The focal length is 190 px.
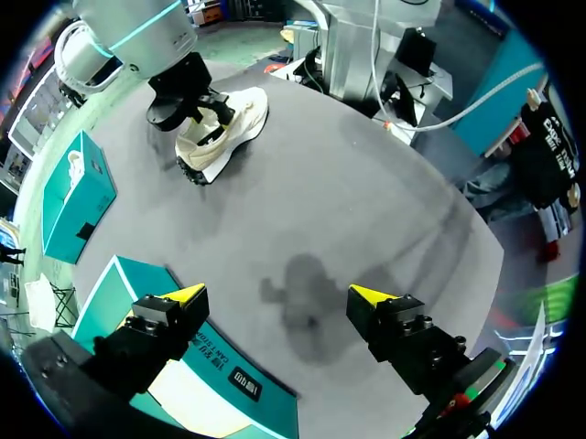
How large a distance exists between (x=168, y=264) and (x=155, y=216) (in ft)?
0.40

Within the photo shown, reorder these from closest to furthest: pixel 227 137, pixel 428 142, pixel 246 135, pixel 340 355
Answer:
pixel 340 355 → pixel 227 137 → pixel 246 135 → pixel 428 142

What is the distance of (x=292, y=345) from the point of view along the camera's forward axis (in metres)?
0.29

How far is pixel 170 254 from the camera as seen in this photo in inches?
13.42

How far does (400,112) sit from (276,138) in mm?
813

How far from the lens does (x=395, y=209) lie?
365 millimetres

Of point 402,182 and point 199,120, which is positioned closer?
point 199,120

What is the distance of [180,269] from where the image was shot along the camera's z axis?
0.33 metres

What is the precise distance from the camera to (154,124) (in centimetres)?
20.9

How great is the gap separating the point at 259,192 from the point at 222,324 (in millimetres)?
263

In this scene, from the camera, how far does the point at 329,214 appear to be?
1.195 feet

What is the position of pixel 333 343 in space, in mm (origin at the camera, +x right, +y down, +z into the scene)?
(84, 221, 285)

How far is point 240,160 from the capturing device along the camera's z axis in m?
0.41

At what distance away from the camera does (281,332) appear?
29.5 centimetres

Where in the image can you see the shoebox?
(211, 366)

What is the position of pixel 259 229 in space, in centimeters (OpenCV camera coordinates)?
(-5.0, 1.9, 35.7)

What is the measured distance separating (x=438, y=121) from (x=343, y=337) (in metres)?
1.90

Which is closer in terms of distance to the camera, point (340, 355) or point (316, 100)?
point (340, 355)

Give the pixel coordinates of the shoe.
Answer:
(220, 127)
